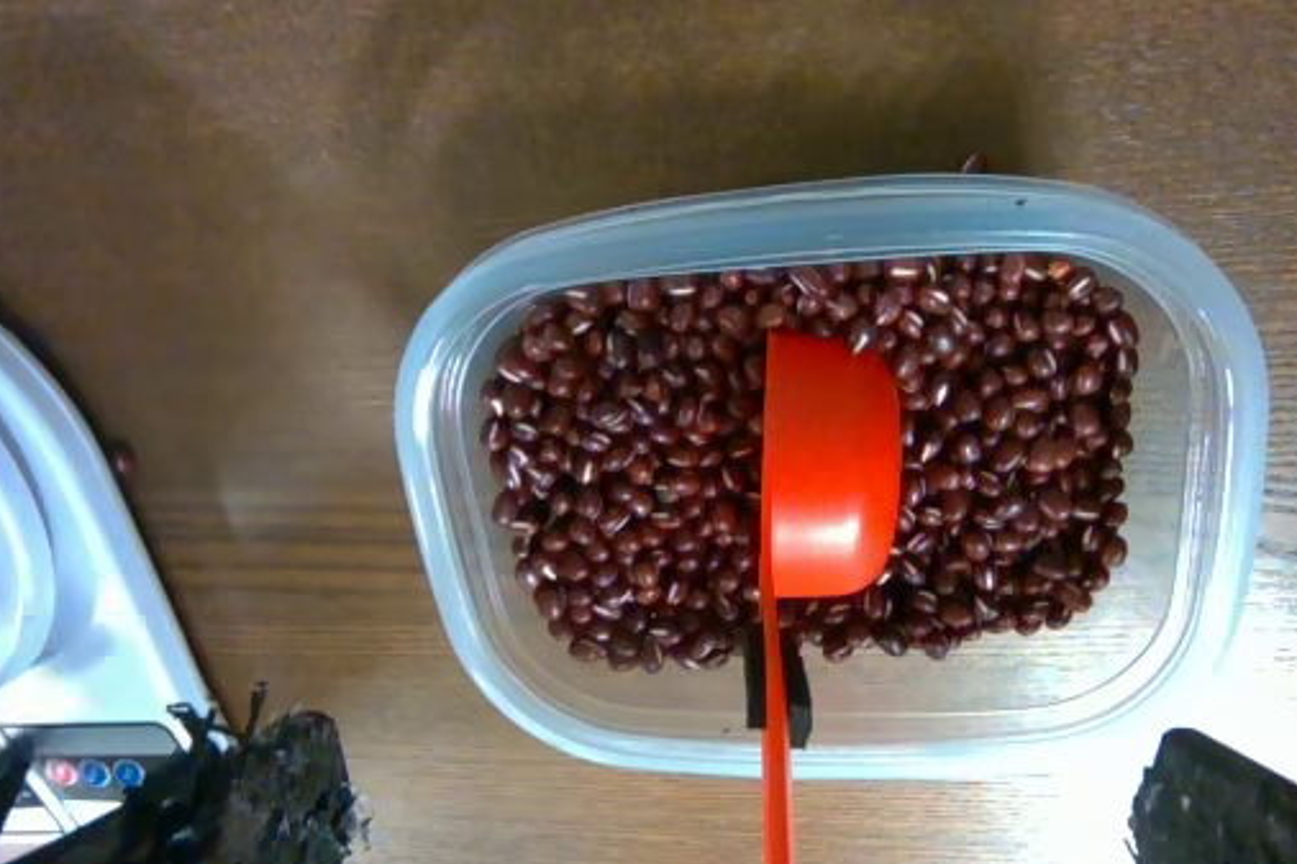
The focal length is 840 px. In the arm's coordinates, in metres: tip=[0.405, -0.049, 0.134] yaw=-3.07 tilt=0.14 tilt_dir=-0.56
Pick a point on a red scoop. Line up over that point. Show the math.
Red scoop: at (824, 488)
Where the gripper would land: (797, 507)
Gap right in the image ≈ 0.004 m
Gap up in the image ≈ 0.004 m
Image right, in the arm's axes = (cos(yaw), sin(yaw)) = (cos(-3.07), sin(-3.07)) = (-0.997, -0.072)
Image up, in the arm's axes = (-sin(yaw), cos(yaw)) = (0.072, -0.997)
Move = gap right × image right + gap up × image up = 0.004 × (-0.997, -0.072) + 0.004 × (0.072, -0.997) = (-0.004, -0.004) m
Goal = tip + move = (0.405, -0.049) + (-0.004, -0.004) = (0.401, -0.053) m
Length of the move = √((-0.004)² + (-0.004)²) = 0.006 m
Lined up already (within 0.02 m)? 0.006 < 0.02, so yes
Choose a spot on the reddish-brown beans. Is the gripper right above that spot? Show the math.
Reddish-brown beans: at (634, 488)
Where the gripper would land: (797, 507)
Gap right in the image ≈ -0.036 m
Gap up in the image ≈ -0.002 m
Image right, in the arm's axes = (cos(yaw), sin(yaw)) = (cos(-3.07), sin(-3.07)) = (-0.997, -0.072)
Image up, in the arm's axes = (-sin(yaw), cos(yaw)) = (0.072, -0.997)
Move = gap right × image right + gap up × image up = -0.036 × (-0.997, -0.072) + (-0.002) × (0.072, -0.997) = (0.036, 0.005) m
Goal = tip + move = (0.405, -0.049) + (0.036, 0.005) = (0.441, -0.044) m
Length of the move = √(0.036² + 0.005²) = 0.036 m
Lined up (within 0.02 m)? 0.036 ≥ 0.02, so no
